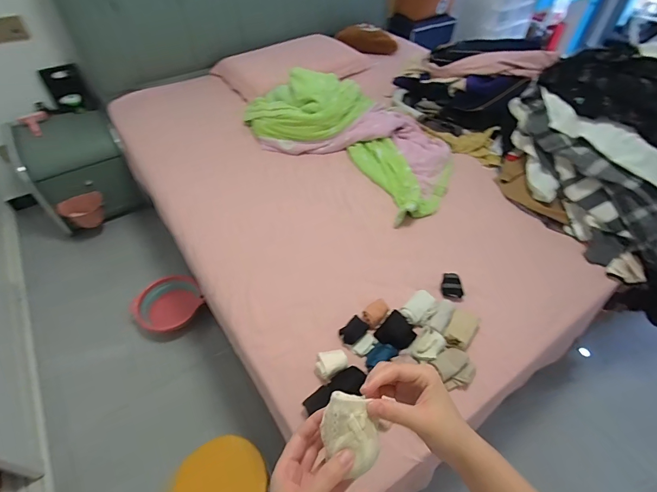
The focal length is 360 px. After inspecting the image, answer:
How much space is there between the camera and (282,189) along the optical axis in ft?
4.184

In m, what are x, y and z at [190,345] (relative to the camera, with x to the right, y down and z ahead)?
(-0.592, 0.431, 1.539)

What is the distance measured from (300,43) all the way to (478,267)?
1.534 metres

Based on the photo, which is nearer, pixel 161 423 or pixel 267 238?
pixel 267 238

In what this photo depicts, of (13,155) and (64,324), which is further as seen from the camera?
(64,324)

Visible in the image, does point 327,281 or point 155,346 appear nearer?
point 327,281

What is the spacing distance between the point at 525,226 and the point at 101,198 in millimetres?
1951

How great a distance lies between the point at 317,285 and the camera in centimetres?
105.6

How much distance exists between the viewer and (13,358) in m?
1.429

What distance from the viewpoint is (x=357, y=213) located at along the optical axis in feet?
4.050

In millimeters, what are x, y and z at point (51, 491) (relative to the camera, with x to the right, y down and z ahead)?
(-916, 814, 1186)

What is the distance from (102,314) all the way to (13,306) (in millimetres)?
435

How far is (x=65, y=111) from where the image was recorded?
6.160 ft

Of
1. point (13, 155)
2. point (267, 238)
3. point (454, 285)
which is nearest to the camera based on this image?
point (454, 285)

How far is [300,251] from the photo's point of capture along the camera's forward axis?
1.110 m

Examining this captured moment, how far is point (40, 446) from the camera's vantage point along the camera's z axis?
1278 millimetres

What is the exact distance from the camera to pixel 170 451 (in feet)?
4.475

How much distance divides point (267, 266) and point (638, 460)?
151.4 cm

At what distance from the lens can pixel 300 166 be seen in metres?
1.405

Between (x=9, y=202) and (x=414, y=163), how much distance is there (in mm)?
2256

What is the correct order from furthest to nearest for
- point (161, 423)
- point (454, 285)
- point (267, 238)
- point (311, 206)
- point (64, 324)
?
point (64, 324)
point (161, 423)
point (311, 206)
point (267, 238)
point (454, 285)

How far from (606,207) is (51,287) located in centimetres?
238.5

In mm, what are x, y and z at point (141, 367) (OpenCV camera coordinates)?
(-762, 496, 1462)
